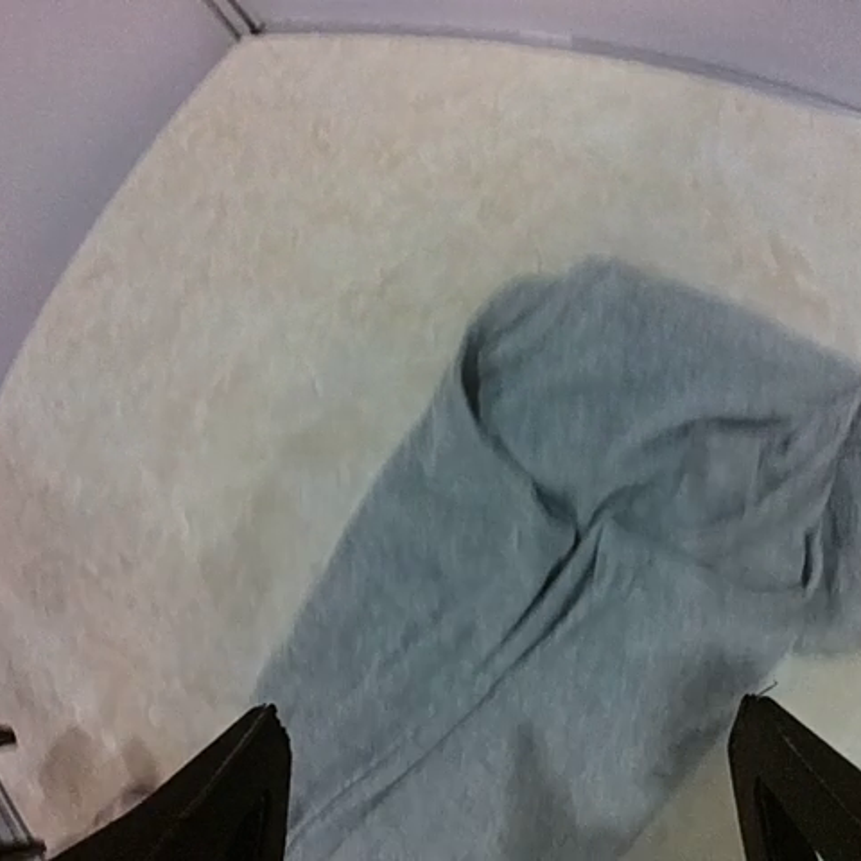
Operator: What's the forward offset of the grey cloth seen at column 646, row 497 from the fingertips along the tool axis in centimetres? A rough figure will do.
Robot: 16
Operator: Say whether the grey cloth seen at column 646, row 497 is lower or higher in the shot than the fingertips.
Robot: higher
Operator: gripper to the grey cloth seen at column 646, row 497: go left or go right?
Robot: right
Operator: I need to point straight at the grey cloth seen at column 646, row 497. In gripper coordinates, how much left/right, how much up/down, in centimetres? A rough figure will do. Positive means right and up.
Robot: (6, -5)
